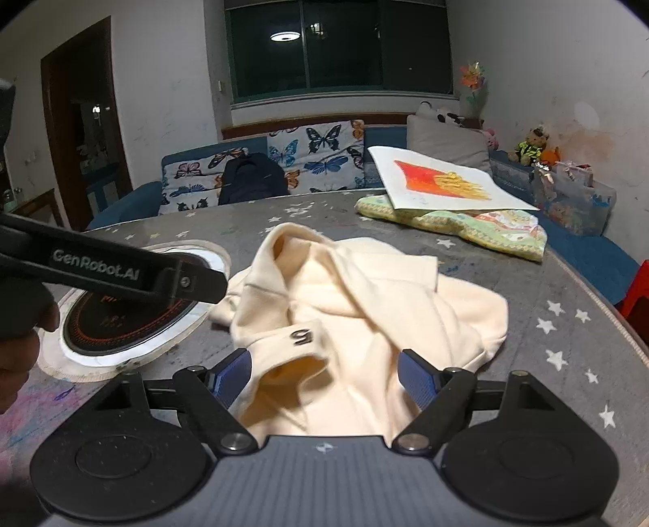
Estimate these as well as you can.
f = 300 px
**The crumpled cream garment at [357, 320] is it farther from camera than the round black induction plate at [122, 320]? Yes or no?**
no

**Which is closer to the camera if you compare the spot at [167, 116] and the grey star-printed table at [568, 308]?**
grey star-printed table at [568, 308]

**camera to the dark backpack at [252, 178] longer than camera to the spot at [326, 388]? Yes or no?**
yes

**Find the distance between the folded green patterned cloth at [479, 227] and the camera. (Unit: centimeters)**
38.0

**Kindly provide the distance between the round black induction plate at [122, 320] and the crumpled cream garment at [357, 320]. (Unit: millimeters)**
280

